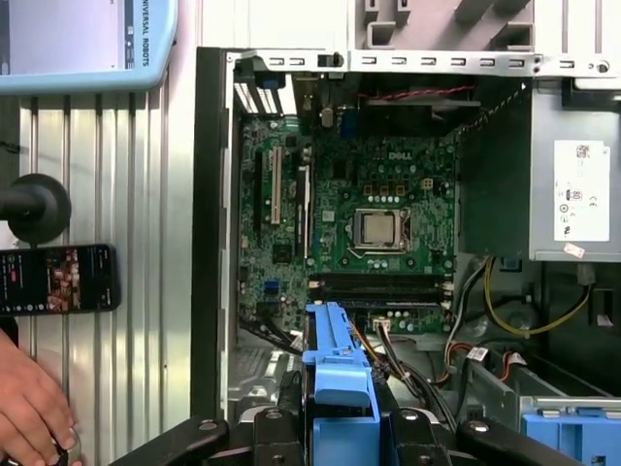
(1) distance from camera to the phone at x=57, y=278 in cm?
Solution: 44.5 centimetres.
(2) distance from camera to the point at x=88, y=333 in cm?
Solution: 45.6 centimetres.
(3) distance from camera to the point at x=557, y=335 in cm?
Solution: 40.8 centimetres.
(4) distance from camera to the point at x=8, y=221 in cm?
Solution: 44.9 centimetres.
